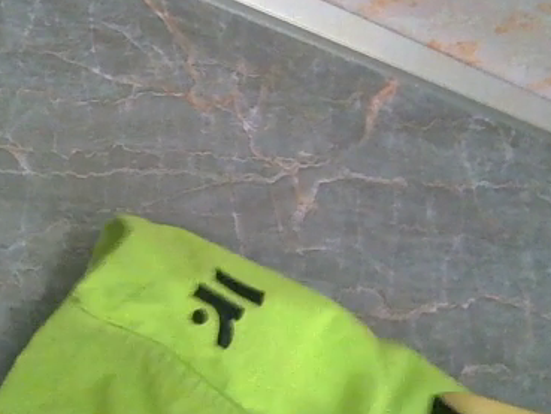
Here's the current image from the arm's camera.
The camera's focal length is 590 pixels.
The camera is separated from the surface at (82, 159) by 9.7 in.
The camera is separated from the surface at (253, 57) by 11.6 in.
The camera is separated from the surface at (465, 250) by 13.9 in.
